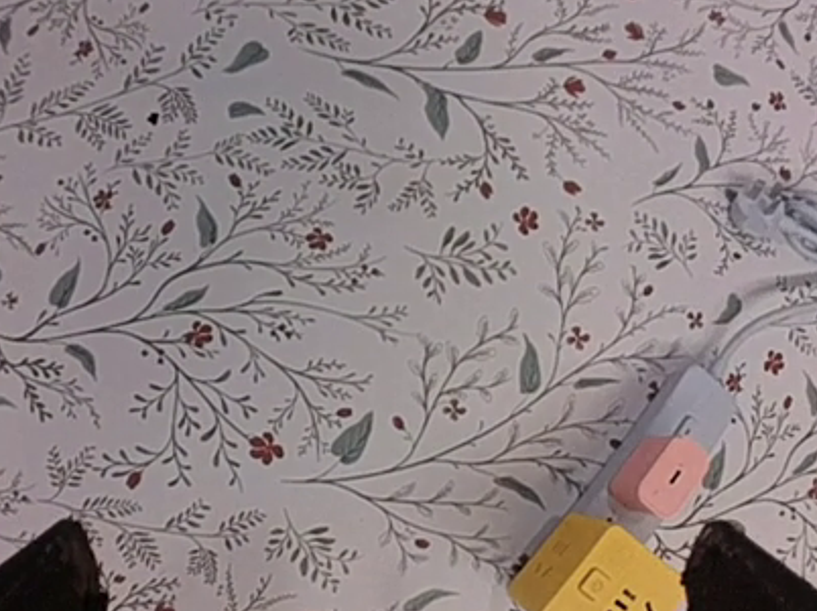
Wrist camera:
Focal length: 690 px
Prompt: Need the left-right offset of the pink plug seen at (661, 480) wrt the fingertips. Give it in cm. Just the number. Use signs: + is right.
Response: 13.6

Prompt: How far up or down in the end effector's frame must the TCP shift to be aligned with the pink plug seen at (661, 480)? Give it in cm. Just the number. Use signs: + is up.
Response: -16.5

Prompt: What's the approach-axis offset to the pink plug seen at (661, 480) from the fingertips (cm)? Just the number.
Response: 16.8

